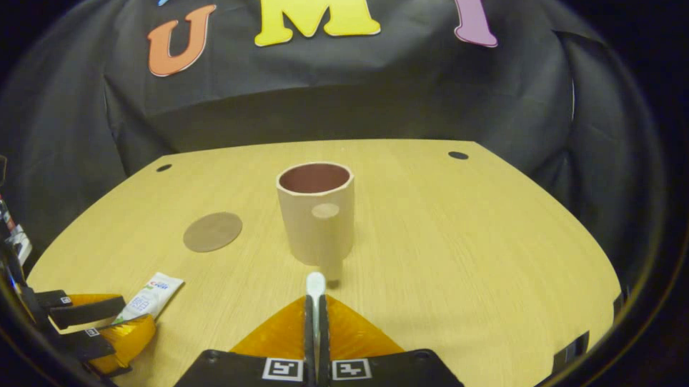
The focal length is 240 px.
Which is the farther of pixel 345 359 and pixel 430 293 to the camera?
pixel 430 293

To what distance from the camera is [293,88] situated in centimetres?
56.4

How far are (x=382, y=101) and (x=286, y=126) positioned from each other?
28.0 cm

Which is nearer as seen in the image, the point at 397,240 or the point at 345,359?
the point at 345,359

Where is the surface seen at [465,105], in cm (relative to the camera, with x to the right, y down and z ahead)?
(35.5, -28.5, 54.7)

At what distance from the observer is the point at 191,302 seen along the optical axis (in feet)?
0.578

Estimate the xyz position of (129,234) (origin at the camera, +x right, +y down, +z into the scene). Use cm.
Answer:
(-37.7, 8.1, 26.4)

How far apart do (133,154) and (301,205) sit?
1017 millimetres

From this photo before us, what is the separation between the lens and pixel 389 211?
1.067 ft

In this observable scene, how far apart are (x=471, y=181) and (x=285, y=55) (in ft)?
1.939

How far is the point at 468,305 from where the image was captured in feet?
0.573

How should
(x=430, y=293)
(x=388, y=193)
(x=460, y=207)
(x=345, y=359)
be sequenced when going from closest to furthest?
(x=345, y=359)
(x=430, y=293)
(x=460, y=207)
(x=388, y=193)

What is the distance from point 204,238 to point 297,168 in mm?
180

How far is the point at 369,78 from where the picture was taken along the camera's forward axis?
1.765 feet

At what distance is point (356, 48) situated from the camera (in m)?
0.496

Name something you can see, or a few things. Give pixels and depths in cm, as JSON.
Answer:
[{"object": "cup", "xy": [316, 213], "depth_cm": 16.9}, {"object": "toothpaste", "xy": [149, 296], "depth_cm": 14.8}, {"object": "toothbrush", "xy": [315, 286], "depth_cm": 14.1}]

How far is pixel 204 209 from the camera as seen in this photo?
34.3 centimetres

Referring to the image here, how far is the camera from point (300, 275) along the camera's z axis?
22.7 centimetres
